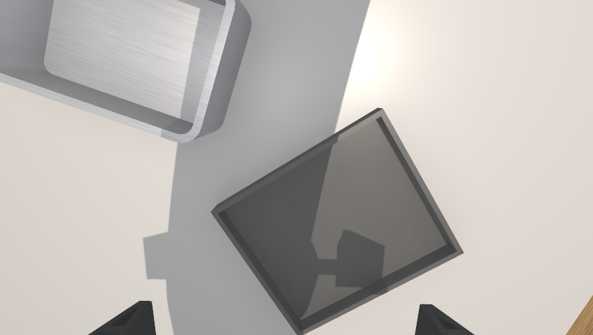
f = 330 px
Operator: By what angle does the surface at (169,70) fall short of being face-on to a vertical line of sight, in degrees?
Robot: ~0 deg.
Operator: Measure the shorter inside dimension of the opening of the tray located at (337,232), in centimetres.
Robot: ~11.6 cm.
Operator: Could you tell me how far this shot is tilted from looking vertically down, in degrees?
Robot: ~13 deg.
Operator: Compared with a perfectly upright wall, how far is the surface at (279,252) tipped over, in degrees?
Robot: ~90 deg.
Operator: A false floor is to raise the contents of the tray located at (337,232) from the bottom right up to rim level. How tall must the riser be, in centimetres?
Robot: ~1.4 cm.
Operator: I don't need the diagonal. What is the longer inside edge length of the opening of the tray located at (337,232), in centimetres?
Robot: ~13.6 cm.
